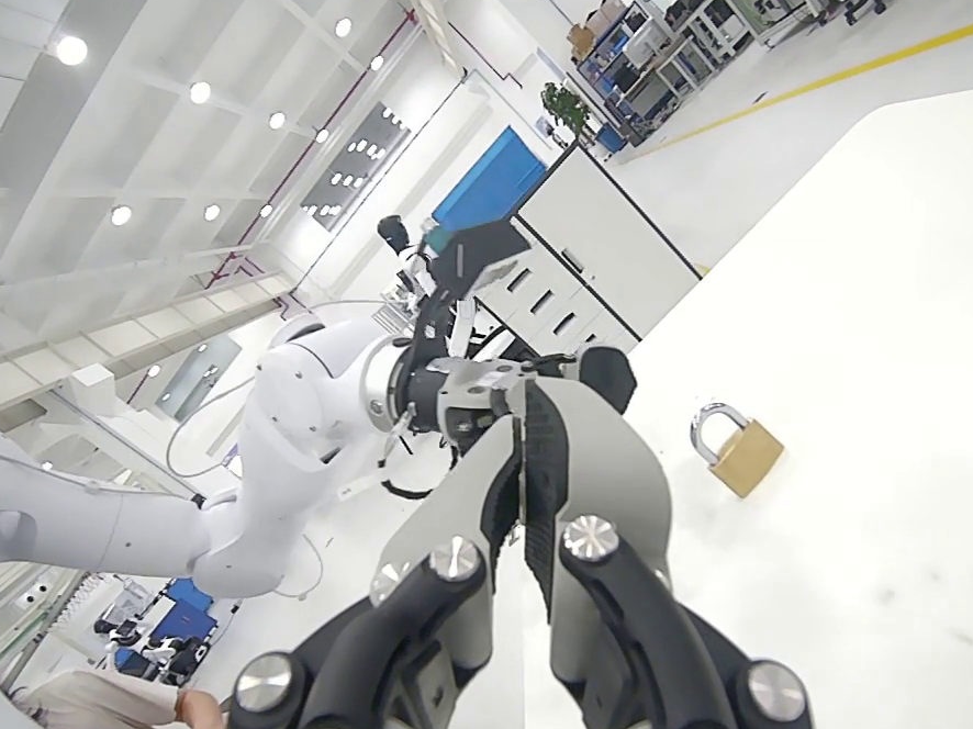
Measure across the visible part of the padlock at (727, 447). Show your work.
True size ≈ 4.1 cm
Edge pixels: (708, 469), (753, 420)
Apparent size = √((753 − 708)² + (469 − 420)²) = 67 px
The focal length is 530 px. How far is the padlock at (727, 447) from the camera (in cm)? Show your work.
Distance from the camera = focal length × true size / apparent size = 530 × 4.1 / 67 = 32.4 cm
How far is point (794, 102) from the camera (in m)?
3.106
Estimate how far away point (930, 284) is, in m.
0.325
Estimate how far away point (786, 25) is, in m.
4.135
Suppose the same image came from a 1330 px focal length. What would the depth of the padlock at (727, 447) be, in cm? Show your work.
Distance from the camera = focal length × true size / apparent size = 1330 × 4.1 / 67 = 81.4 cm
